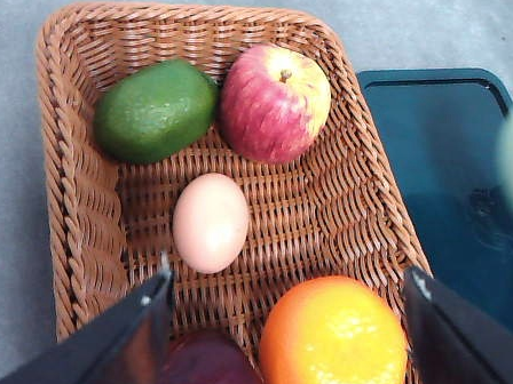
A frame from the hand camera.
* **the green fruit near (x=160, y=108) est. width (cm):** 5.2
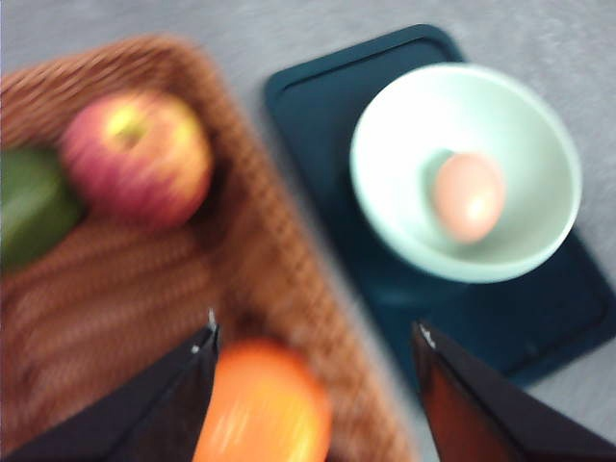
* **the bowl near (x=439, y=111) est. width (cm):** 13.8
